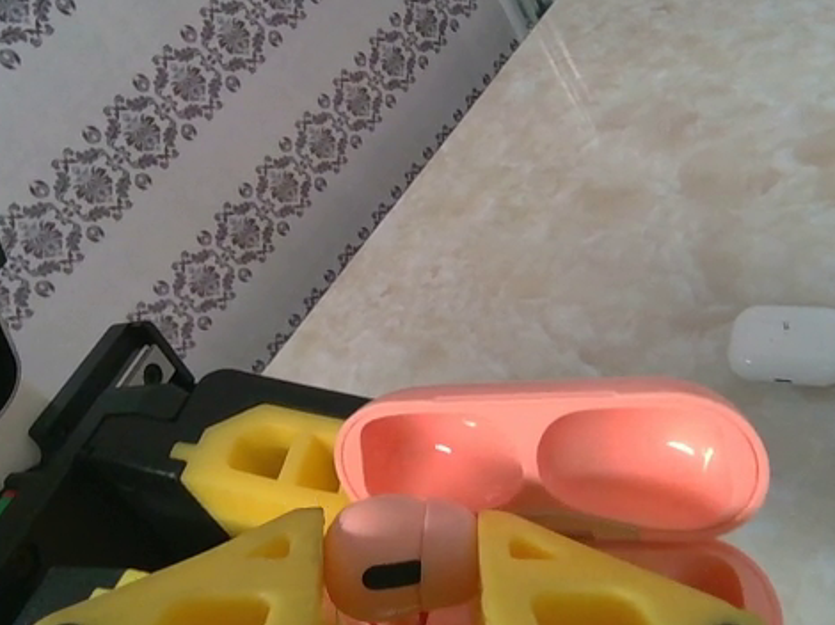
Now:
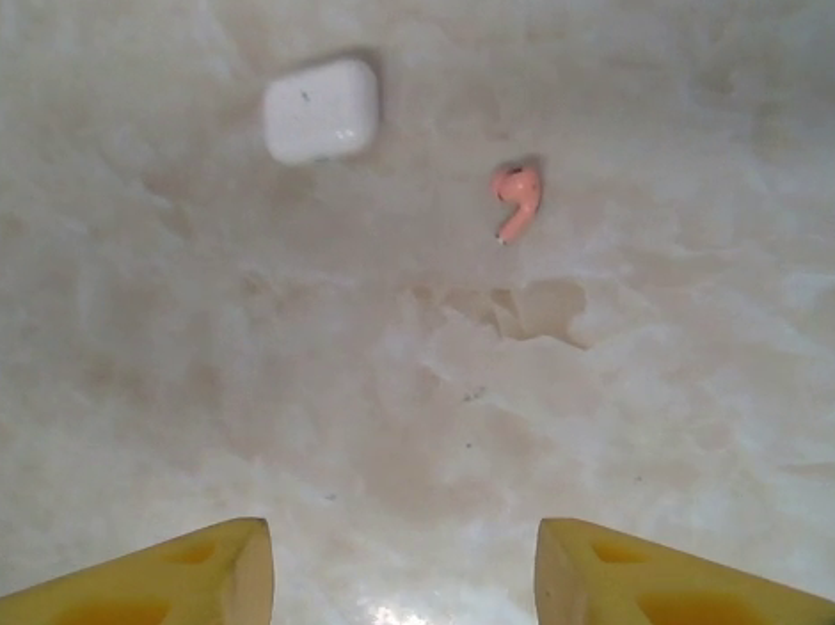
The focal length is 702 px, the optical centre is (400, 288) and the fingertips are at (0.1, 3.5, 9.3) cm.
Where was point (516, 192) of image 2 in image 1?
out of view
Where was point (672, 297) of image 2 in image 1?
out of view
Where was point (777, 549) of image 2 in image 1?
out of view
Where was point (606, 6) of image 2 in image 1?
out of view
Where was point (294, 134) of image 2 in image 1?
[764, 351]
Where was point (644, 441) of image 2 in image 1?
out of view
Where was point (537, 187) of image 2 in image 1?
out of view
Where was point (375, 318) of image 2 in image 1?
[809, 537]
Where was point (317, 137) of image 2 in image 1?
[789, 360]
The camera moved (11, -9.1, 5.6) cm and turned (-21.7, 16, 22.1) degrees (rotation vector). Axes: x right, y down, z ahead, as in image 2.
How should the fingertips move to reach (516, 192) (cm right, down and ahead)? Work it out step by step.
Same point in image 1: out of view, so can't triangulate
Depth ≈ 28.7 cm
Right of the camera = (x − centre x) × depth ÷ focal length = (516 − 400) × 28.7 ÷ 702 = 4.7 cm
Down from the camera = (y − centre y) × depth ÷ focal length = (192 − 288) × 28.7 ÷ 702 = -3.9 cm
From the fingertips = (right, down, depth) − fingertips = (4.7, -3.9, 28.7) − (0.1, 3.5, 9.3) = (4.6, -7.4, 19.4) cm
Between the fingers? no
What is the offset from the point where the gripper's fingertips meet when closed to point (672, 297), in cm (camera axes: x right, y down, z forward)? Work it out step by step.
Same point in image 1: out of view, so can't triangulate
Depth ≈ 26.3 cm
Right of the camera = (x − centre x) × depth ÷ focal length = (672 − 400) × 26.3 ÷ 702 = 10.2 cm
Down from the camera = (y − centre y) × depth ÷ focal length = (297 − 288) × 26.3 ÷ 702 = 0.3 cm
From the fingertips = (right, down, depth) − fingertips = (10.2, 0.3, 26.3) − (0.1, 3.5, 9.3) = (10.1, -3.2, 17.0) cm
Between the fingers? no
